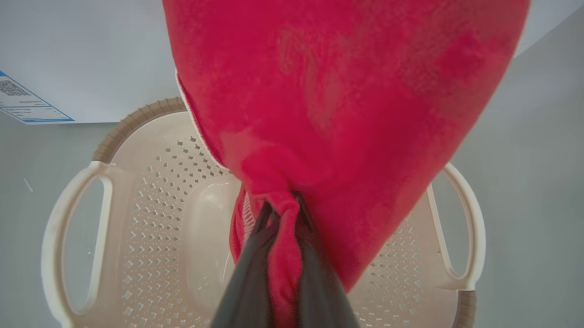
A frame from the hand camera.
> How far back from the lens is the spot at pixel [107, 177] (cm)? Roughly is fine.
Estimated at 19 centimeters.
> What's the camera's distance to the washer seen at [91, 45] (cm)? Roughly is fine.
18 centimeters from the camera.
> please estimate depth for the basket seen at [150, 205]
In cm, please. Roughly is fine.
23 centimeters from the camera.
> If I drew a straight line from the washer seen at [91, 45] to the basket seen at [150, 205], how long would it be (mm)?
Around 155 millimeters, point to point.
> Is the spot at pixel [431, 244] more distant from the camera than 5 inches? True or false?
True.
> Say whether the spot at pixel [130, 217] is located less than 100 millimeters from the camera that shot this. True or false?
False.
